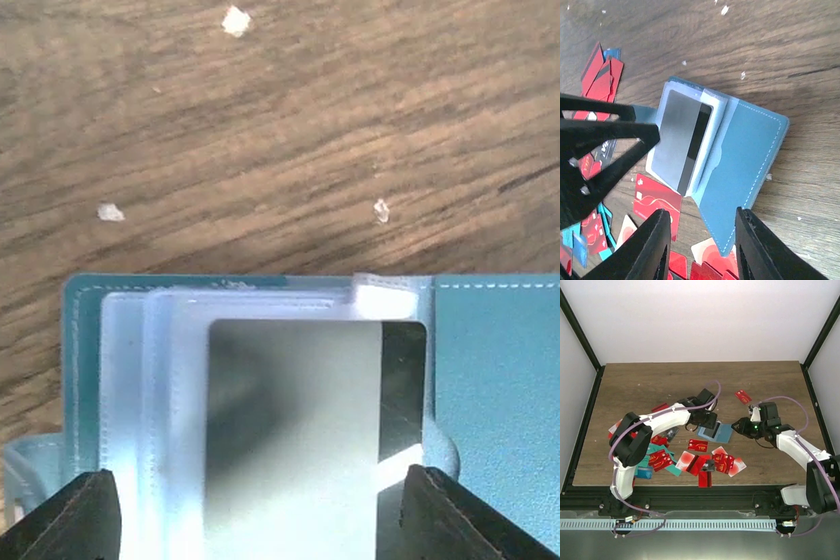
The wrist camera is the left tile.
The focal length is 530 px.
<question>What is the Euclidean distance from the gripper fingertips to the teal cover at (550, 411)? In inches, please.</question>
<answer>3.4in</answer>
